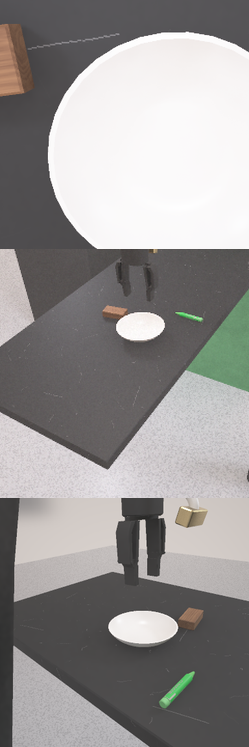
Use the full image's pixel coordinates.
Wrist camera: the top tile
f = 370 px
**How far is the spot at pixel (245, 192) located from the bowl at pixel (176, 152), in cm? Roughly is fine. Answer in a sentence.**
In the real scene, the spot at pixel (245, 192) and the bowl at pixel (176, 152) are separated by 5 cm, point to point.

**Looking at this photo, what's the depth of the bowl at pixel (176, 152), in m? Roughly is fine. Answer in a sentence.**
The bowl at pixel (176, 152) appears at a camera distance of 0.22 m.

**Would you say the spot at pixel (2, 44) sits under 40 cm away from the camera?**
Yes

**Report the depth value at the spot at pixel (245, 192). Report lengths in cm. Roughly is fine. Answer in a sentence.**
In camera coordinates, the spot at pixel (245, 192) has a depth of 22 cm.

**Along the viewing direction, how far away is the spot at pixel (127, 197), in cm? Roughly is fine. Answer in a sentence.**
The spot at pixel (127, 197) appears at a camera distance of 23 cm.

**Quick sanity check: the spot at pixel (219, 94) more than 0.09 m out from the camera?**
Yes

